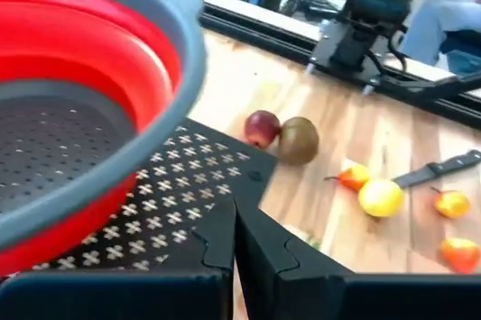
required jaw opening for the round brown kiwi-like fruit @ (x=299, y=140) (mm):
49
distance from camera to the lemon @ (x=381, y=195) (mm):
332
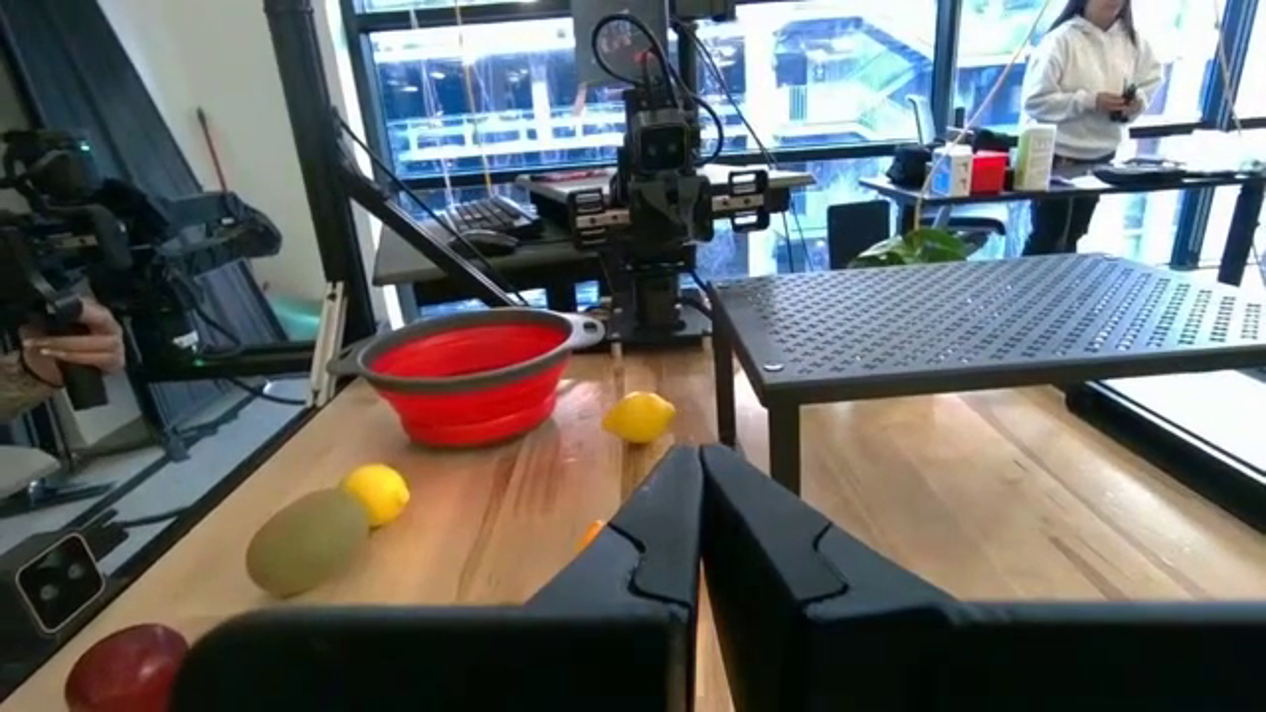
distance from camera to the round brown kiwi-like fruit @ (x=305, y=544) (mm):
383
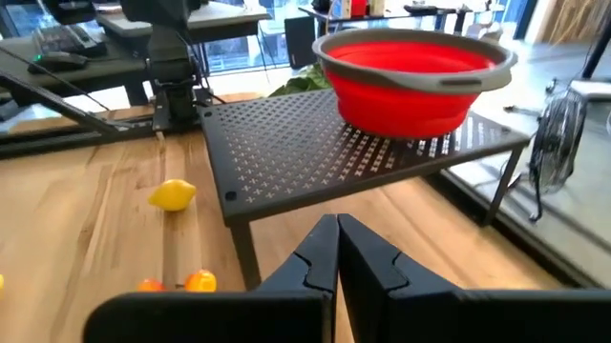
distance from camera to the yellow lemon @ (x=173, y=194) (mm):
422
